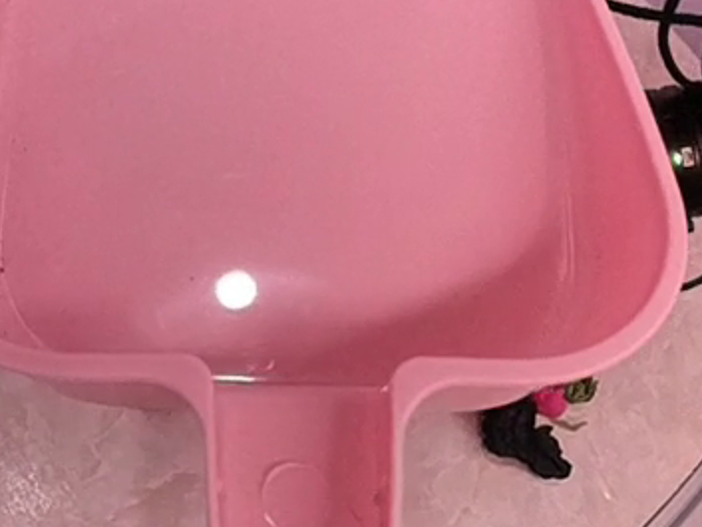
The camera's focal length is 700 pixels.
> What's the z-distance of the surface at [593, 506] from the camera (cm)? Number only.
40.7
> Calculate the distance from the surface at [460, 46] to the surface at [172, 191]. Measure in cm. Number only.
7.1
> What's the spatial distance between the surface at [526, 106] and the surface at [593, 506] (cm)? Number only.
33.8
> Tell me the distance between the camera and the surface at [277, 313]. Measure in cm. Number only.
13.0
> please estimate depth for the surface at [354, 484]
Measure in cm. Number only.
8.4
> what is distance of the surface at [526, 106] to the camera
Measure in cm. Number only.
14.9
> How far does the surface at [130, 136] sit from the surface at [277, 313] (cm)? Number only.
4.7
